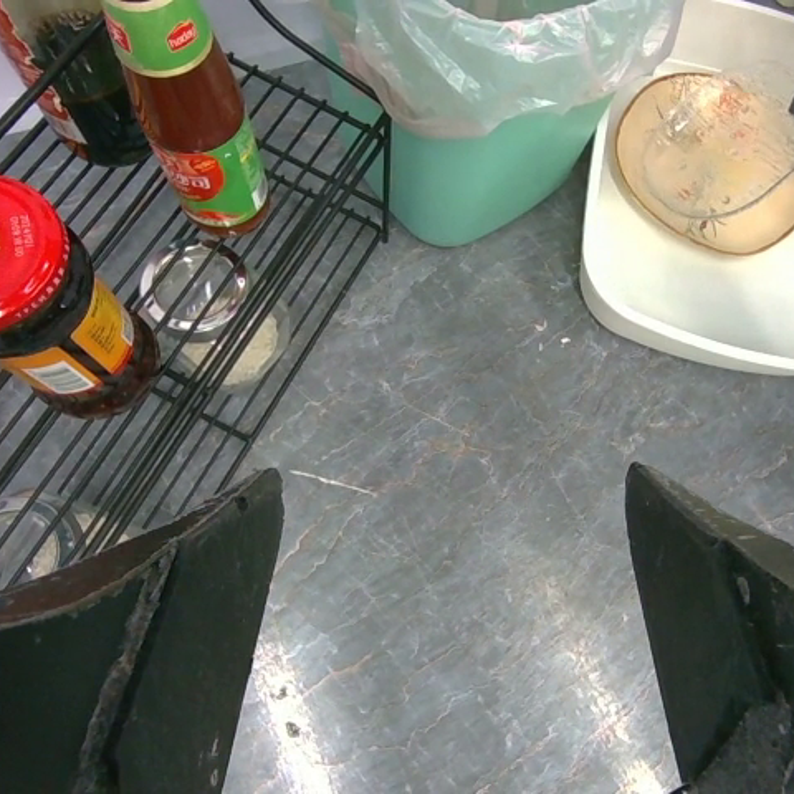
Whether the red-lidded jar is to the gripper's right. Answer yes or no. Answer: No
How deep is the red-lidded jar relative to the fingertips, in the gripper's pointing direction? Answer in m. Answer: Along the gripper's pointing direction, the red-lidded jar lies ahead of the fingertips by 0.102 m.
